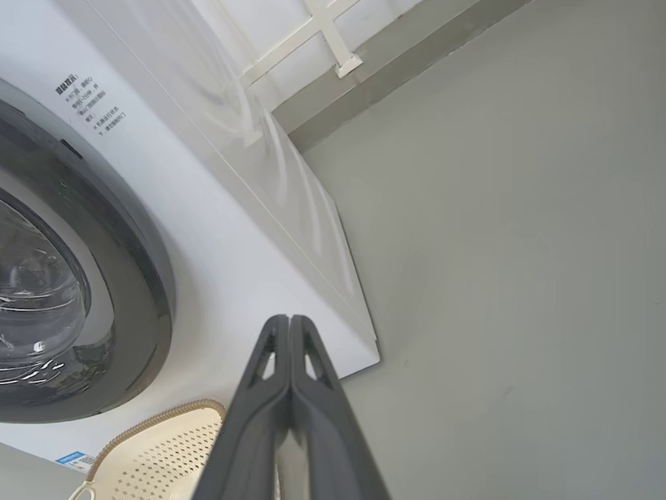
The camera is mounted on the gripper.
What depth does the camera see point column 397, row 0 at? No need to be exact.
about 1.09 meters
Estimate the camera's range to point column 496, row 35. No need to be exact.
about 0.98 meters
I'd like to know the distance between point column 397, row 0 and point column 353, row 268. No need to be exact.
about 0.84 meters
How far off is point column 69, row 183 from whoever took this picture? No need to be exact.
about 0.28 meters
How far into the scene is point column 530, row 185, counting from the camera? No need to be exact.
about 0.62 meters
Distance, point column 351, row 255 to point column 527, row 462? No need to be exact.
about 0.41 meters
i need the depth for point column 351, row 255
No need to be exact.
about 0.72 meters
